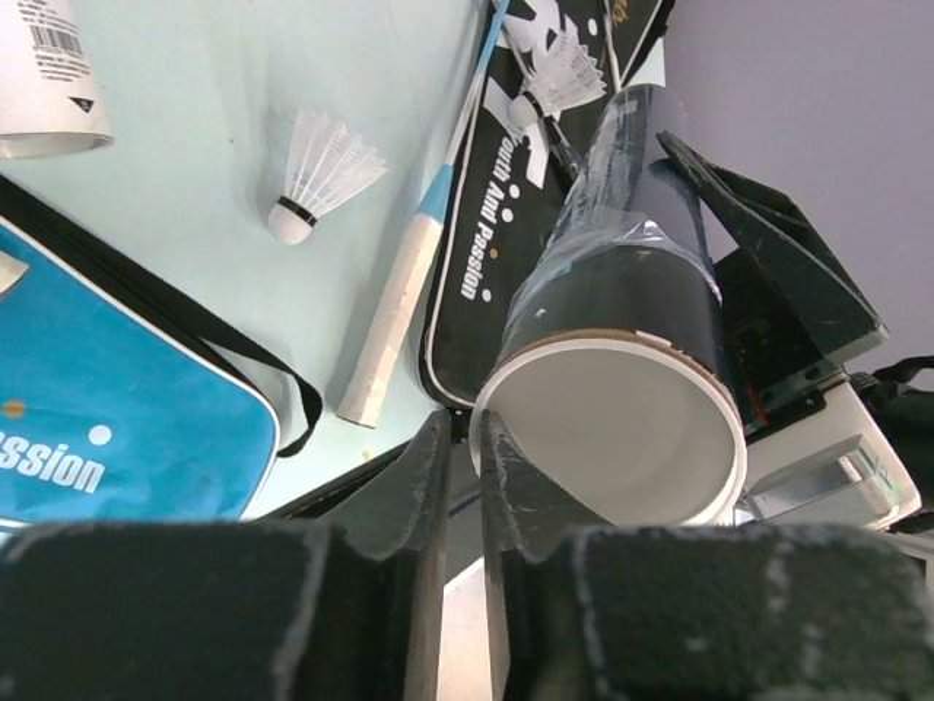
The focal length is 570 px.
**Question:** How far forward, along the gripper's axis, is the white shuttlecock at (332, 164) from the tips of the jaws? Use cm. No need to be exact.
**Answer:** Roughly 25 cm.

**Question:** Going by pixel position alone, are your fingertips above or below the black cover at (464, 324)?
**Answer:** In the frame, the fingertips are below the black cover at (464, 324).

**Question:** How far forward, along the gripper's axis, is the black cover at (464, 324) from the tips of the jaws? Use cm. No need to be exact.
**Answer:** Roughly 24 cm.

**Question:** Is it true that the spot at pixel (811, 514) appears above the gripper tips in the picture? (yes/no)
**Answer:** No.

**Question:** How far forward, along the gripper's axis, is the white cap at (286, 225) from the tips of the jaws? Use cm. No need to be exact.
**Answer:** Roughly 21 cm.

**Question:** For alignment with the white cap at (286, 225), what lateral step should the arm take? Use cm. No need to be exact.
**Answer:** About 11 cm to the left, I think.

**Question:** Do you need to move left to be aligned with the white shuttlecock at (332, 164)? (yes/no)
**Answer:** yes

